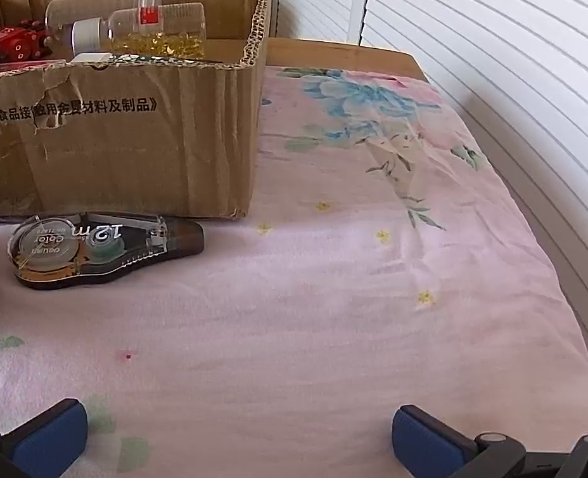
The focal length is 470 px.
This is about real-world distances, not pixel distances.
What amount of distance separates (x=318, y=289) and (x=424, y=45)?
0.49 meters

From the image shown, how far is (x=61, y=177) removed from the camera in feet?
0.62

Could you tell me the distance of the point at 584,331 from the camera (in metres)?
0.34

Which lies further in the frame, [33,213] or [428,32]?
[428,32]

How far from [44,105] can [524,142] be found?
40.6 centimetres

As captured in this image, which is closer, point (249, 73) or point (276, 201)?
point (249, 73)

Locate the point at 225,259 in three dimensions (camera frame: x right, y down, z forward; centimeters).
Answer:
(-2.9, 0.9, 19.9)

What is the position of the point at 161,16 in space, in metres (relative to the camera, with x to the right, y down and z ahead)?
(-0.086, -0.155, 0.290)

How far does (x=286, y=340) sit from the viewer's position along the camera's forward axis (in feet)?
0.56

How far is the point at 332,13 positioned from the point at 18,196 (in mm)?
904

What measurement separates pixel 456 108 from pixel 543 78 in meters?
0.15

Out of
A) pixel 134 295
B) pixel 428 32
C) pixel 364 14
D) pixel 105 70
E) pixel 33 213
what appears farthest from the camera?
pixel 364 14

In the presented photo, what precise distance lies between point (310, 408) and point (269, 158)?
5.91 inches

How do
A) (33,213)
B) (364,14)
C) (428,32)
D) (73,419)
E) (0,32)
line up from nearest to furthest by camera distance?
(73,419) → (33,213) → (0,32) → (428,32) → (364,14)

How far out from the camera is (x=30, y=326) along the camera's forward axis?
0.533 feet

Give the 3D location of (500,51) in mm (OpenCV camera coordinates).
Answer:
(213, -194, 422)

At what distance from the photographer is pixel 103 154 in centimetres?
18.2

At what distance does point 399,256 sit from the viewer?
20.8 cm

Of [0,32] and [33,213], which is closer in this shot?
[33,213]

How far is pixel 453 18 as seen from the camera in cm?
48.8

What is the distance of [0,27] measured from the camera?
13.50 inches

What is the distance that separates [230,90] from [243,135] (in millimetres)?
20

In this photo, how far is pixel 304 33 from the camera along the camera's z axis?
45.53 inches
